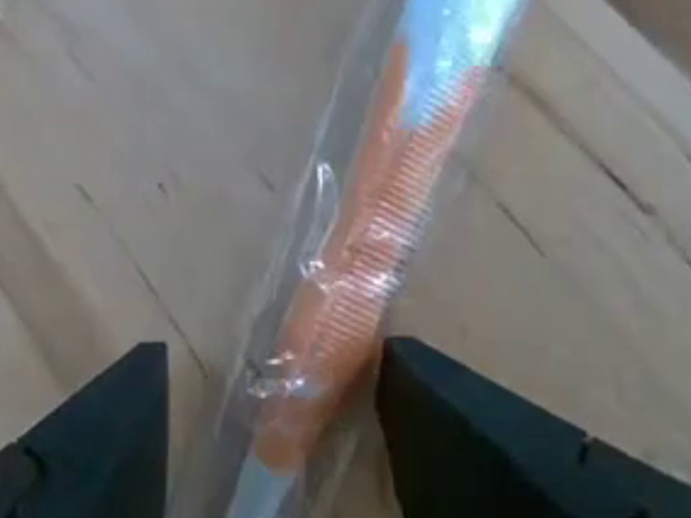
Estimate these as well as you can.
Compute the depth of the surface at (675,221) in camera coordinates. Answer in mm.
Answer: approximately 114mm
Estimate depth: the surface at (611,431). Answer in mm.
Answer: approximately 110mm
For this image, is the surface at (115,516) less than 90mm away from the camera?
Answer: yes
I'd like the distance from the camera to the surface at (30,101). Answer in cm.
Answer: approximately 11.9cm
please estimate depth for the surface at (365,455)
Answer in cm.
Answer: approximately 11.0cm
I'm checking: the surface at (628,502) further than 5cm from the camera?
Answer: yes
